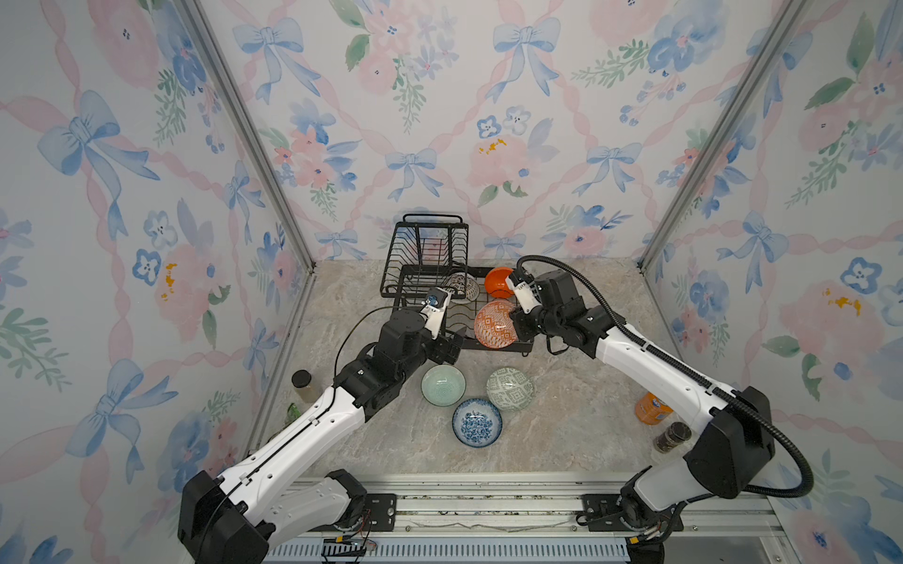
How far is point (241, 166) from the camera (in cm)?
89.6
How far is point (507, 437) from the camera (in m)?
0.860
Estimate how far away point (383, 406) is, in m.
0.545
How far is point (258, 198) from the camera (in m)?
0.973
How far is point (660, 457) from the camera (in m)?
0.833
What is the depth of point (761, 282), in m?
0.795
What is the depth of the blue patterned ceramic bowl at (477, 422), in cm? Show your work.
Physical size ≈ 12.2 cm
Edges: (459, 441), (495, 404)
Apparent size = sqrt((495 - 459)^2 + (441 - 404)^2) = 52 px
Focal length ≈ 350 px
Depth = focal length * physical size / apparent size = 350 * 12.2 / 52 = 82.1 cm
